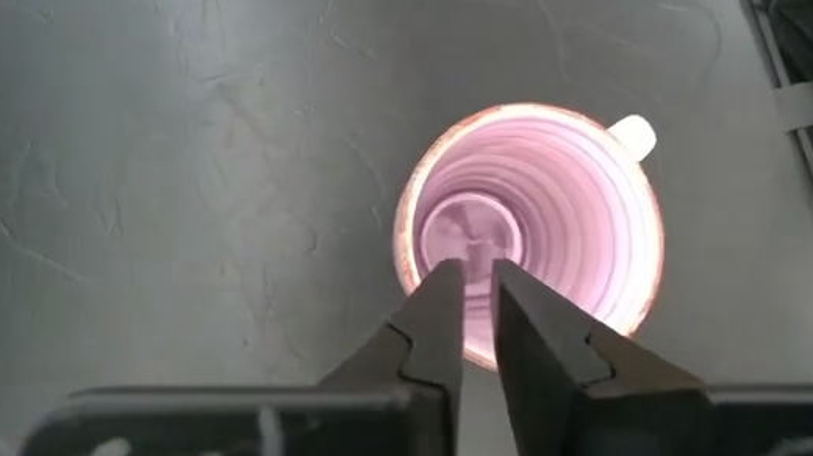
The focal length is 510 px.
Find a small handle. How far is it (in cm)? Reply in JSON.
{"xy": [632, 130], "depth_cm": 29.1}
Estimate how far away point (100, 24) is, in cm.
25.3
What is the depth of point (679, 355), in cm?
27.8
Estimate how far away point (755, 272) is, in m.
0.29
